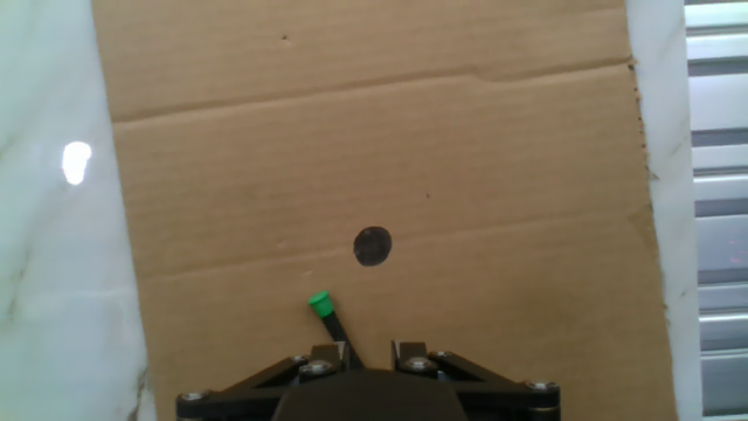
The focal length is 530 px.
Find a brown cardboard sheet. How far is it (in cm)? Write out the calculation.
Pixel: (323, 118)
Edge pixels: (126, 210), (650, 210)
Size in the image = 650 - 126 = 524 px
Real size ≈ 29.1 cm
Distance = focal length * real size / size in the image = 530 * 29.1 / 524 = 29.4 cm
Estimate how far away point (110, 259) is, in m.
0.30
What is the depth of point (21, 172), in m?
0.30
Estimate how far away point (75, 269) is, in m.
0.30
